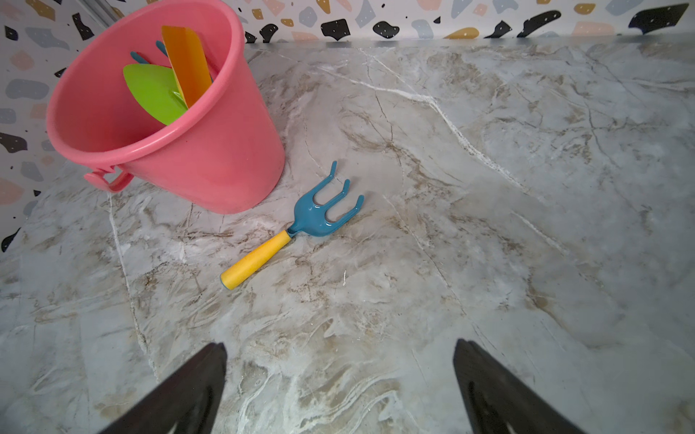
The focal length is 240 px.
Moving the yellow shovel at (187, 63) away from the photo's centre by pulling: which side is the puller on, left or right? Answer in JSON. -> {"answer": "left"}
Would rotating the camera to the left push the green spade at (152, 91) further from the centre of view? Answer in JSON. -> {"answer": "no"}
